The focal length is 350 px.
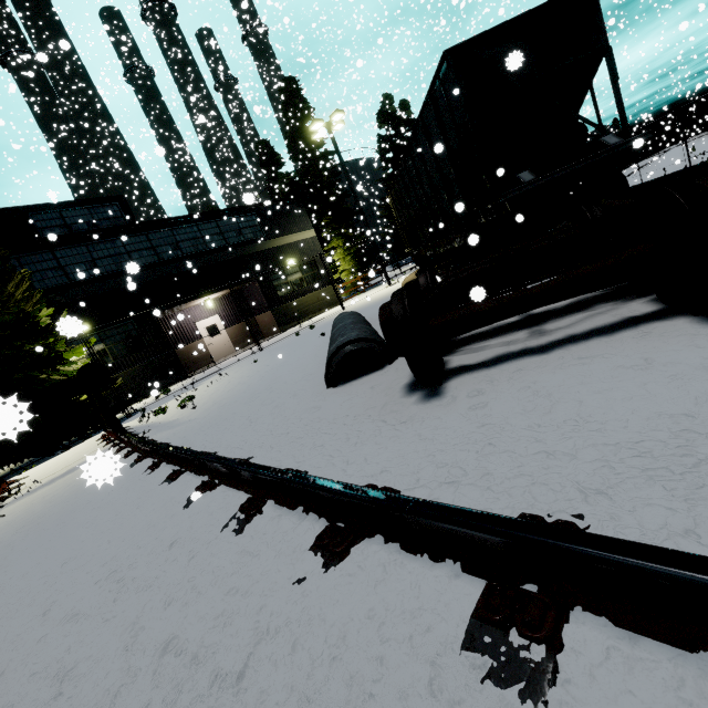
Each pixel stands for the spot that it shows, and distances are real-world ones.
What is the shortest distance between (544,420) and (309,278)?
22969 millimetres

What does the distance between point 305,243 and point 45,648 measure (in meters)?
24.0

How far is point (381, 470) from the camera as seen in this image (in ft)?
6.88

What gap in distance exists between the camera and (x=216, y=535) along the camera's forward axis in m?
2.17

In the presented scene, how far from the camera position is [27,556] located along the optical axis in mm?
3156

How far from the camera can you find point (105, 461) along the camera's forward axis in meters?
1.49

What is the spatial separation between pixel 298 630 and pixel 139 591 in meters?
1.18

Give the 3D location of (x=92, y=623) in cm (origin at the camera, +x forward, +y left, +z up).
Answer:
(185, 137, -141)

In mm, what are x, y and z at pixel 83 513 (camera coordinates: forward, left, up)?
(3652, 2791, -1649)

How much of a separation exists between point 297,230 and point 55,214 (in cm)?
1265

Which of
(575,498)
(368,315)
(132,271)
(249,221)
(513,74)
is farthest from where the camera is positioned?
(249,221)

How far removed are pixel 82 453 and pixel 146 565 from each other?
7228 millimetres

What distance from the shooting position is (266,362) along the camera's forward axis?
10.8 metres

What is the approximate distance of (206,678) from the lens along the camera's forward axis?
1.28 meters

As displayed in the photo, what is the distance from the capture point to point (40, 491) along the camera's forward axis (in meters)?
5.66

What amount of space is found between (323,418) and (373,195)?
41.9 metres

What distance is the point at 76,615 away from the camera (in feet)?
6.49

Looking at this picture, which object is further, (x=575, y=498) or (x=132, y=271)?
(x=132, y=271)

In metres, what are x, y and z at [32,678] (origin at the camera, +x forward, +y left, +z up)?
(1.63, 1.48, -1.50)

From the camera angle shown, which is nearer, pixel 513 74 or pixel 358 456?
pixel 358 456

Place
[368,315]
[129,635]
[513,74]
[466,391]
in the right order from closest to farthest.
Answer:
[129,635], [466,391], [513,74], [368,315]

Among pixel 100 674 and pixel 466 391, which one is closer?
pixel 100 674

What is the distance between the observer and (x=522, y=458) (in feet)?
5.69
